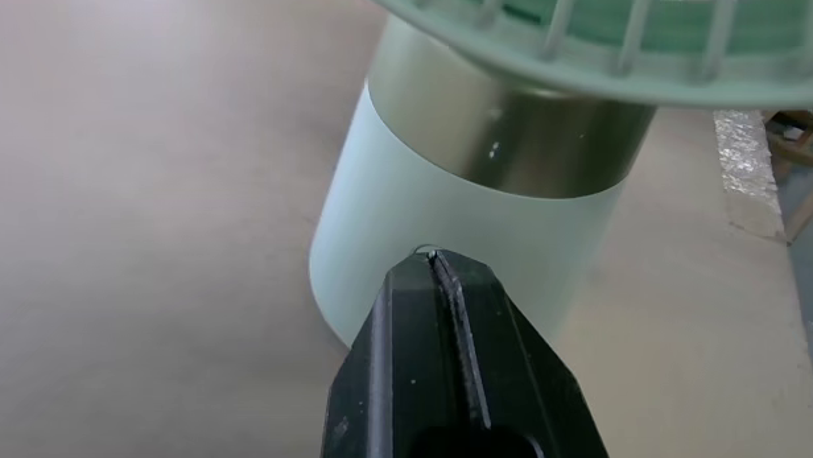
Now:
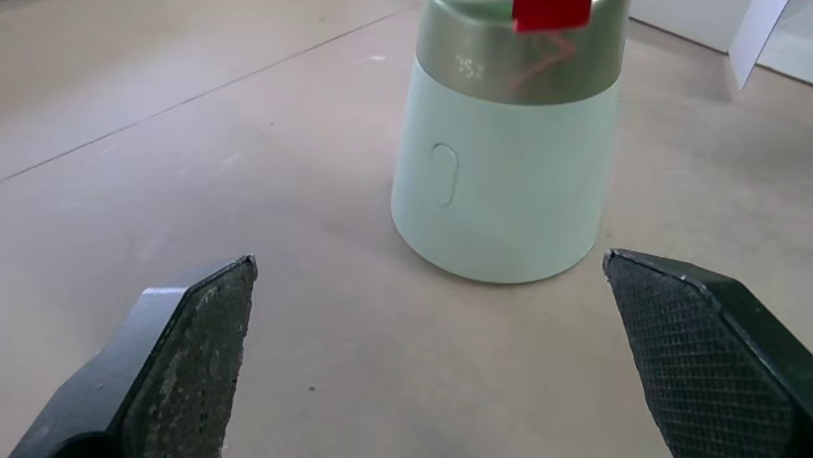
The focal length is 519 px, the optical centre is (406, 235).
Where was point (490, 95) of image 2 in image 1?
moved
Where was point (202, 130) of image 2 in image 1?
out of view
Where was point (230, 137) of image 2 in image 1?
out of view
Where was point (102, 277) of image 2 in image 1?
out of view
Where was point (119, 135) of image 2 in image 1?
out of view
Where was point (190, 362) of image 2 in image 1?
on the gripper
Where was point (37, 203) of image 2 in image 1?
out of view
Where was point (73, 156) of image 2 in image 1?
out of view
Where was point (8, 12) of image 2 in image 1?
out of view
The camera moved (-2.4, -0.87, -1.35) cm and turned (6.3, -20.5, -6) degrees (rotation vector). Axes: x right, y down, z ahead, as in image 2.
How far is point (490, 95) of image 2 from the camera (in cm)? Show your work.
Match in image 1: it moved, so can't triangulate
Depth ~ 15.5 cm
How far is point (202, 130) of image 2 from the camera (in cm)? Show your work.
Match in image 1: out of view, so can't triangulate
Depth ~ 27.1 cm
